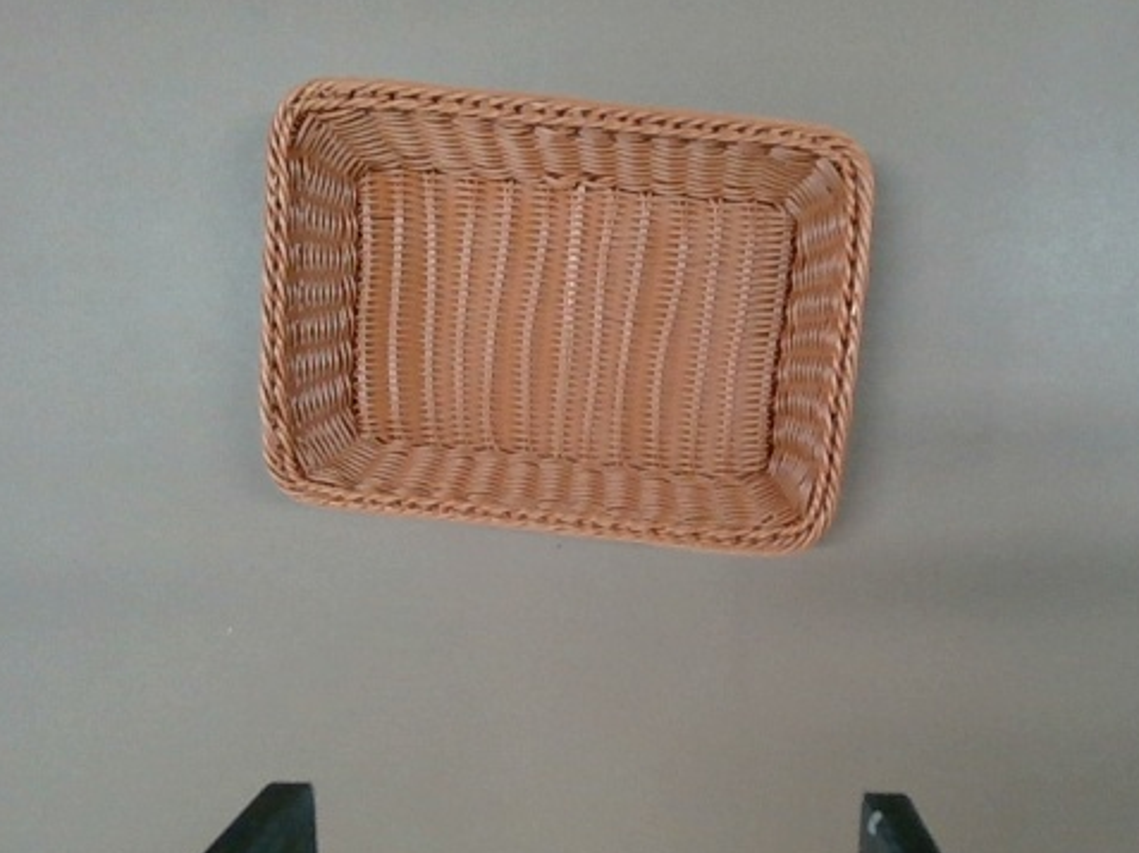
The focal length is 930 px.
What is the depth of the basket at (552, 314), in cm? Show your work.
True span ~ 34.7 cm
Edges: (265, 284), (856, 347)
Span in the image = sqrt((856 - 265)**2 + (347 - 284)**2) = 594 px
Distance = focal length * true span / span in the image = 930 * 34.7 / 594 = 54.3 cm
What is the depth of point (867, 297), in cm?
59.0
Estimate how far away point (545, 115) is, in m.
0.52
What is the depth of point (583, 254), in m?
0.59
